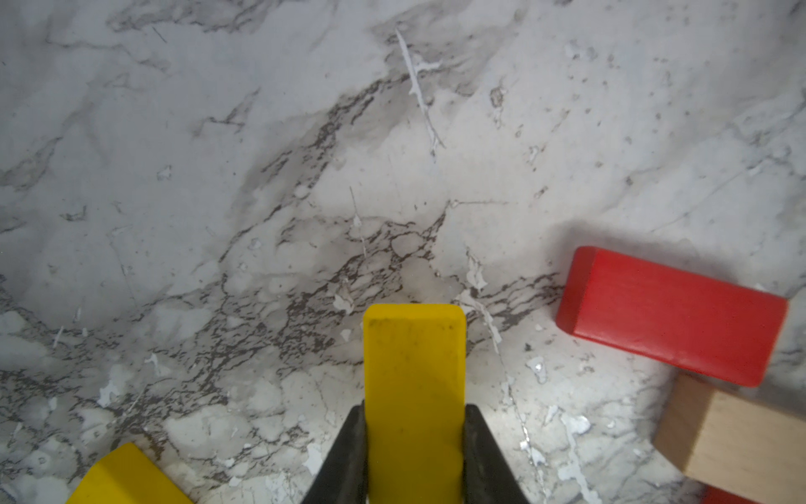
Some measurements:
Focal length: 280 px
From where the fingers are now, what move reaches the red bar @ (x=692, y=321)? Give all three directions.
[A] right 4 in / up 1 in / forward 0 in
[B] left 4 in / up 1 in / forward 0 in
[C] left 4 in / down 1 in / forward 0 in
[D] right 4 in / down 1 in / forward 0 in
[A]
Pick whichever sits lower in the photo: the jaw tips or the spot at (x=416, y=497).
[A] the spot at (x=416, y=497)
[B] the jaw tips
[A]
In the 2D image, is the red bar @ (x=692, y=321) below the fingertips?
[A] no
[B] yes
[A]
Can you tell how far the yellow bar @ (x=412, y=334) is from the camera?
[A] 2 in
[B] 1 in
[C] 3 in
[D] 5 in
[C]
